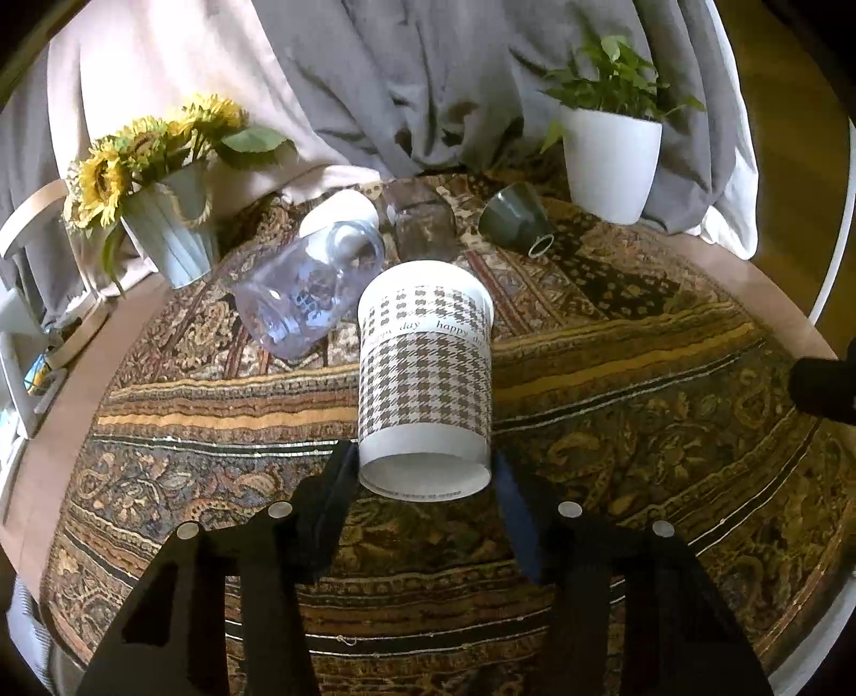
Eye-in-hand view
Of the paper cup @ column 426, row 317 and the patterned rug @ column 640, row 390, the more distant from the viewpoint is the patterned rug.
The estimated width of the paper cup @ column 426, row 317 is 5.3 cm.
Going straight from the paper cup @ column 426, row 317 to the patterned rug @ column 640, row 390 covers 14.2 cm.
